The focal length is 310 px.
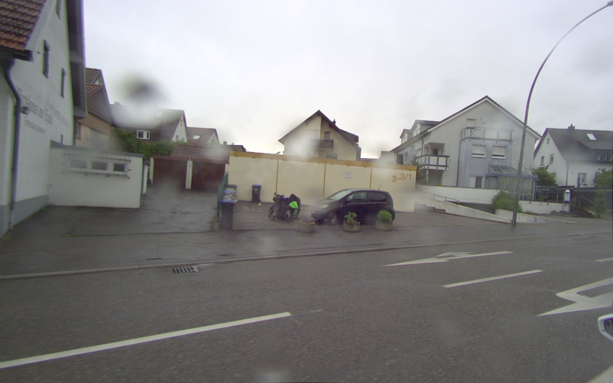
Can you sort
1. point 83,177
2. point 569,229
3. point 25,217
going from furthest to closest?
point 569,229
point 83,177
point 25,217

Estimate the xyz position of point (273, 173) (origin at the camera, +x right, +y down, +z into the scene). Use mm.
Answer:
(-2245, -1223, 19692)

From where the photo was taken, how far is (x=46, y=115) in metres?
11.4

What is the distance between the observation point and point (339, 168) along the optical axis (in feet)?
65.9

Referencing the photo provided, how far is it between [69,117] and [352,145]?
30.5 m

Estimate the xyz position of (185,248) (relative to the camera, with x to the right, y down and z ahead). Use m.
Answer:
(-3.07, 1.31, 7.86)

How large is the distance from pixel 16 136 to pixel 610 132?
6192 cm

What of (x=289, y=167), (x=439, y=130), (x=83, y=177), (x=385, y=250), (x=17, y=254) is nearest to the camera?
(x=17, y=254)

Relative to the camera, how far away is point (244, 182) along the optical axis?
1954cm

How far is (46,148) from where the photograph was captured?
11.8 m

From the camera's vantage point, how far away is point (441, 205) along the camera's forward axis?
23.3 meters

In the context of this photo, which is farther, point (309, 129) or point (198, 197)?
point (309, 129)

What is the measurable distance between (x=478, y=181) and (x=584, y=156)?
79.1ft

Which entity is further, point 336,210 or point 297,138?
point 297,138

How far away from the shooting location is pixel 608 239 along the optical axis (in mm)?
12073

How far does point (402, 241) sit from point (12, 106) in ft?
36.7

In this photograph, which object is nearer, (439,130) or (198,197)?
(198,197)

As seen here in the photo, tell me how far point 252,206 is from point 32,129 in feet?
28.8

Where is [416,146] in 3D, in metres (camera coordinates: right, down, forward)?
(12.19, -5.11, 35.54)

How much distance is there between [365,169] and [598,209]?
2138 centimetres

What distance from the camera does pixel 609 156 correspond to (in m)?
40.8

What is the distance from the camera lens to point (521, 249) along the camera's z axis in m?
9.14

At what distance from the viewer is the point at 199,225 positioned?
35.0 feet
